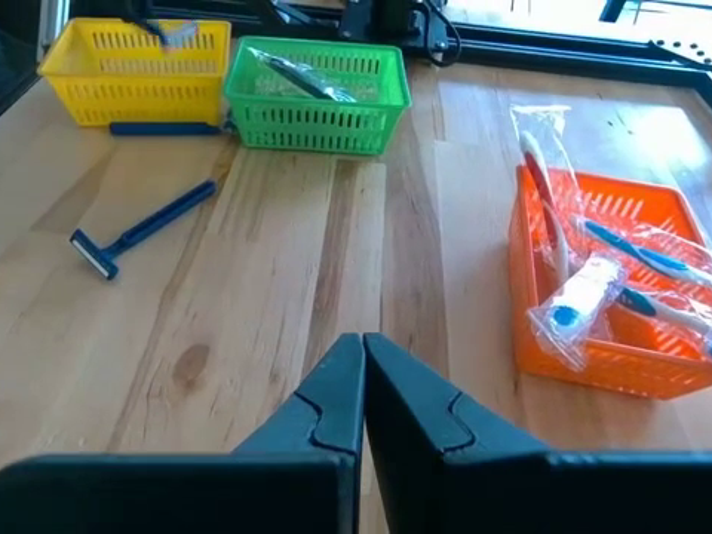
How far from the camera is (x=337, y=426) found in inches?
2.50

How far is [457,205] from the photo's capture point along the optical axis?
405 millimetres

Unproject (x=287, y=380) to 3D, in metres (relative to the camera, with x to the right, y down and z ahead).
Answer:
(-0.041, 0.066, 0.278)

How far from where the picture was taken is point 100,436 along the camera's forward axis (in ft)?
0.795

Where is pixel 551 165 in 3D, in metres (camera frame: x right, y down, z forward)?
(0.133, -0.070, 0.338)

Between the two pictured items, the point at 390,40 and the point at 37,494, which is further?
the point at 390,40

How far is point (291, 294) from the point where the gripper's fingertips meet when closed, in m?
0.217

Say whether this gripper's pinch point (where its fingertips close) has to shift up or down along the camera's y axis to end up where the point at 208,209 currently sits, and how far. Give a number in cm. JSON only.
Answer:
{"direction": "up", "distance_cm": 6.3}

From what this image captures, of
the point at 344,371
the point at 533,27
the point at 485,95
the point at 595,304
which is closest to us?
the point at 344,371

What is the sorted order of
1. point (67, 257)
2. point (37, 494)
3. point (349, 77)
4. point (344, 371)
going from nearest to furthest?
point (37, 494), point (344, 371), point (67, 257), point (349, 77)

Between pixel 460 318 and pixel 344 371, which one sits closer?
pixel 344 371

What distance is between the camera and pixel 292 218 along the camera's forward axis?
0.372 metres

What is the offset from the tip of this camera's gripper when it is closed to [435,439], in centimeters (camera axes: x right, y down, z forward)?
(0.7, 0.3, -4.8)

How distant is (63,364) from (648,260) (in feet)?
1.183

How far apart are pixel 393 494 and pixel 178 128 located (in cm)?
41.7

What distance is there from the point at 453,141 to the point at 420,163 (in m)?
0.054

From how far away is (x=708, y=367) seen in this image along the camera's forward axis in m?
0.251

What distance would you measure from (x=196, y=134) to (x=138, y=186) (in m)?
0.083

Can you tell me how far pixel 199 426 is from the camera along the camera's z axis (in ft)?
0.832

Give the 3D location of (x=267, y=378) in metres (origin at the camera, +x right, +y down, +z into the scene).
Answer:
(-0.052, 0.065, 0.278)

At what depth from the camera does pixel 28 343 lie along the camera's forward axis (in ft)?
0.894

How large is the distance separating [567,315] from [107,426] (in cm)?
24.4

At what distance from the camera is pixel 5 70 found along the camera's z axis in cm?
102.1

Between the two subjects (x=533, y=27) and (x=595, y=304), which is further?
(x=533, y=27)

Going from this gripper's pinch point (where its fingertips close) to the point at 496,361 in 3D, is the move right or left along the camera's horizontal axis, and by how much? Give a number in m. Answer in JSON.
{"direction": "right", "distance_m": 0.084}

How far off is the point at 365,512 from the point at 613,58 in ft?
1.973

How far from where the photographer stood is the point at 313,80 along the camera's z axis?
0.399 metres
